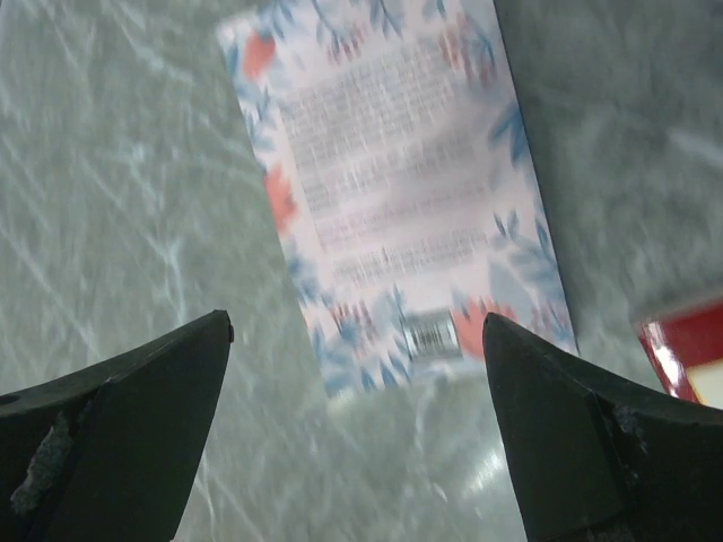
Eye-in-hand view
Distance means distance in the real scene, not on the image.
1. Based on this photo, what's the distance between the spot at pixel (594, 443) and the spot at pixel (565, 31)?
about 184mm
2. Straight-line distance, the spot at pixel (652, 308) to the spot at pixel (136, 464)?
about 211mm
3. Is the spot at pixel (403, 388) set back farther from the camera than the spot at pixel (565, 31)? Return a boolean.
true
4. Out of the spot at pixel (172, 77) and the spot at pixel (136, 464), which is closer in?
the spot at pixel (136, 464)
